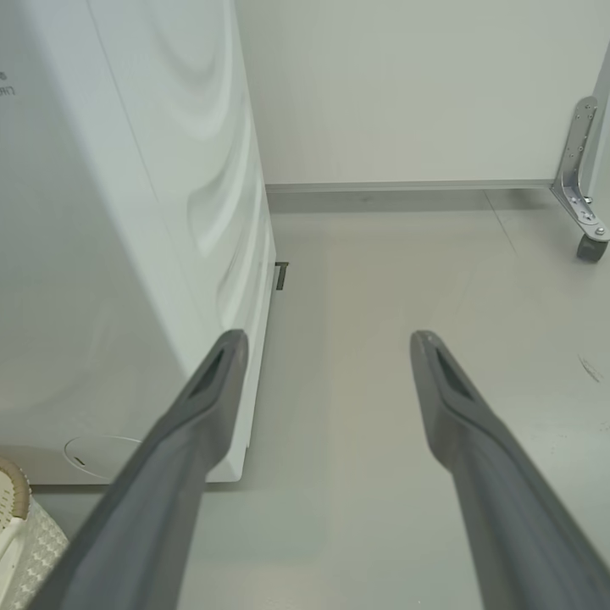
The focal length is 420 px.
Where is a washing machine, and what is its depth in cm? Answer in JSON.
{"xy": [24, 244], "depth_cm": 23.8}
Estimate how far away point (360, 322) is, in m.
0.67
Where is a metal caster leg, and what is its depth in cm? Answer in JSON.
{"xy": [570, 196], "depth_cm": 78.5}
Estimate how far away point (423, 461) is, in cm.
48.9
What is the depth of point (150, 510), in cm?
6.5
